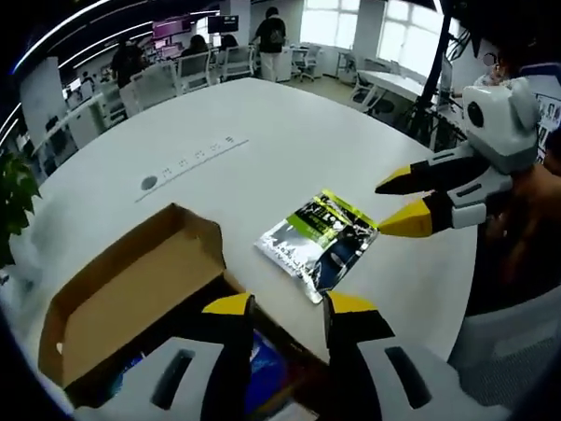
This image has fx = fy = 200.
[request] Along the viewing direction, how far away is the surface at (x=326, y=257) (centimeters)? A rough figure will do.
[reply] Close to 26 centimeters.
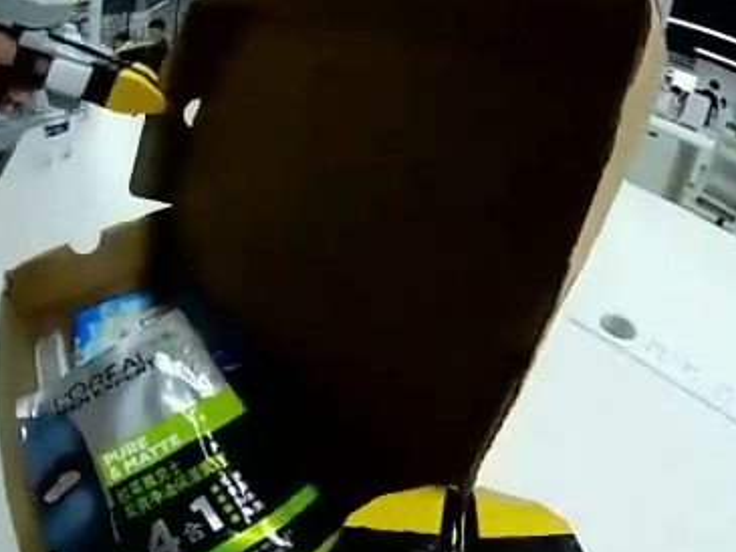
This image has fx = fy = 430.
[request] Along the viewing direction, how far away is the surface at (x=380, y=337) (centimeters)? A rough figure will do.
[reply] Close to 16 centimeters.
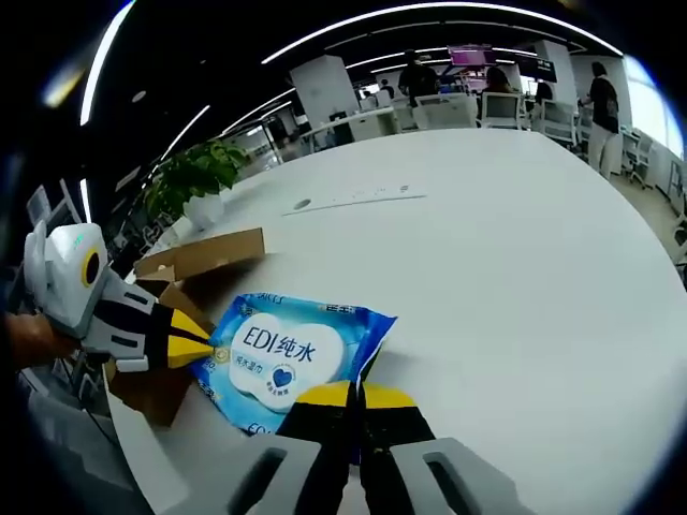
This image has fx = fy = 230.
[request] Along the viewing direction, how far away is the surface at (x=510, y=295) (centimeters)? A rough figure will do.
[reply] Close to 16 centimeters.
